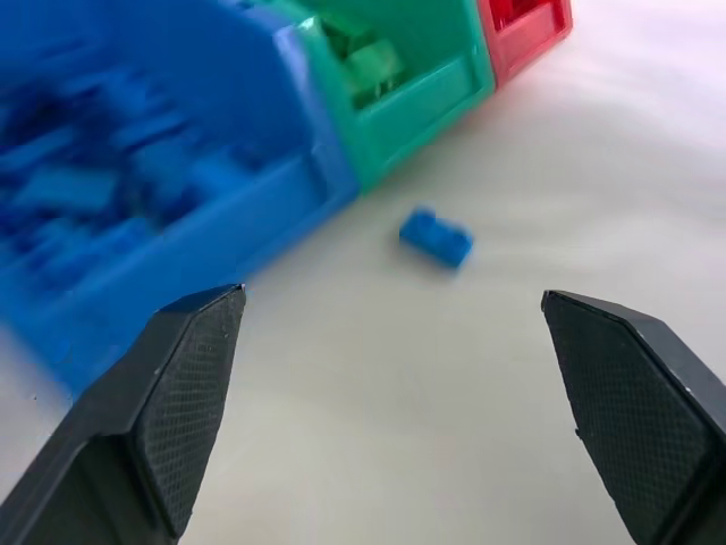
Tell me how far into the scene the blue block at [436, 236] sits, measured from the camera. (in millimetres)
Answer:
Somewhere near 192 millimetres.
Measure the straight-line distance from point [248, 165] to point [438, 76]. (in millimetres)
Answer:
~97 millimetres
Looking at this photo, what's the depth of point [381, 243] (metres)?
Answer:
I'd estimate 0.201 metres.
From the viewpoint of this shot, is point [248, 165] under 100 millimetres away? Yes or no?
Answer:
No.
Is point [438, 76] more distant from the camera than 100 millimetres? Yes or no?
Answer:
Yes.
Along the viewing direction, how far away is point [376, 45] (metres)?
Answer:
I'd say 0.241 metres.
